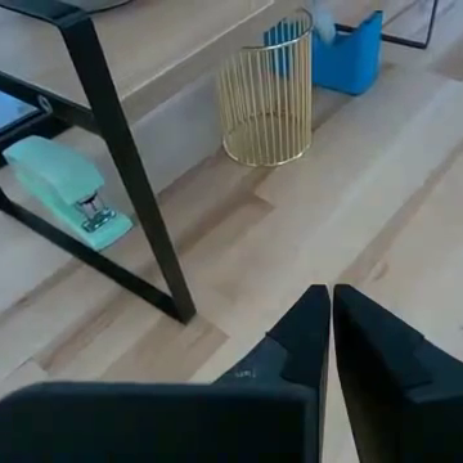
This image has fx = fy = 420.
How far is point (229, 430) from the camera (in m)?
0.04
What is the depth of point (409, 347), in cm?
7.2
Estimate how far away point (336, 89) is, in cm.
43.3
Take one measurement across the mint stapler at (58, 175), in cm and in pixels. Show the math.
Real size ~ 10.4 cm
Edges: (20, 141), (123, 233)
Apparent size = sqrt((123 - 20)**2 + (233 - 141)**2) = 138 px
